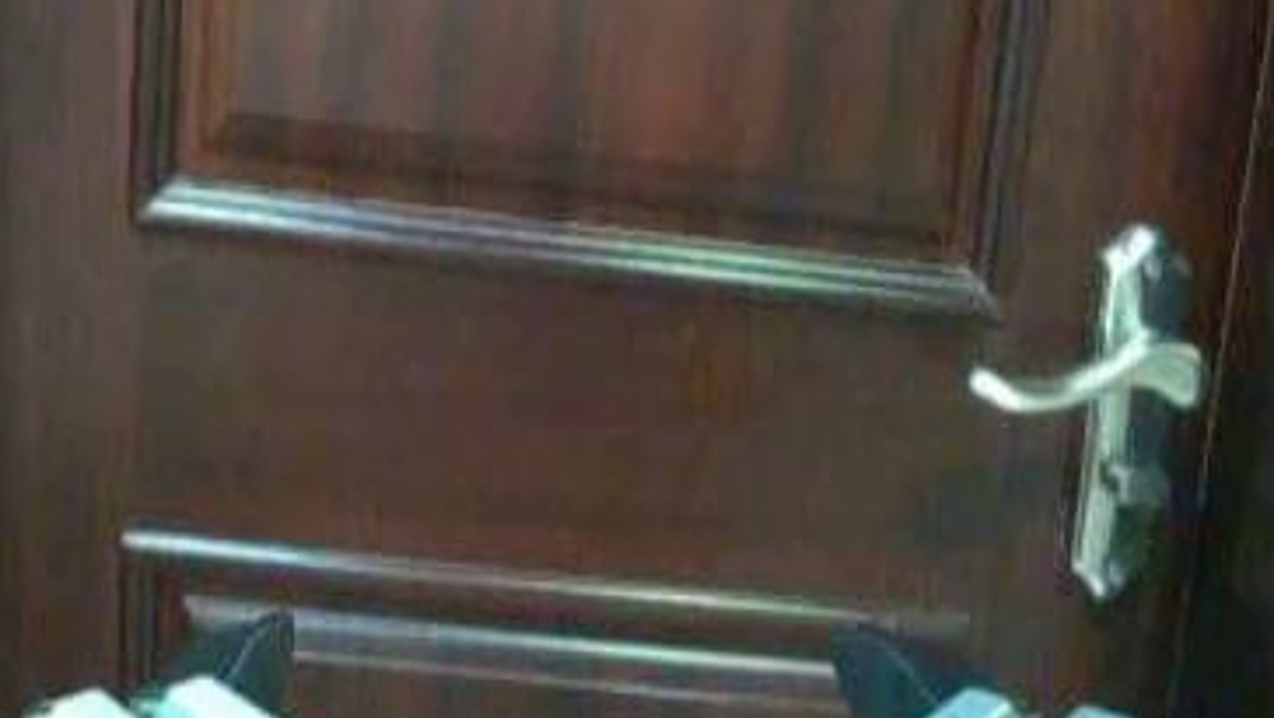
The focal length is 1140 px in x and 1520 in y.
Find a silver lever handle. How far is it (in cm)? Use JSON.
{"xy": [1167, 366], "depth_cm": 53.3}
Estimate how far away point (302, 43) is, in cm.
55.9
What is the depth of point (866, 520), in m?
0.585
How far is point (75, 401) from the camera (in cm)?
57.6
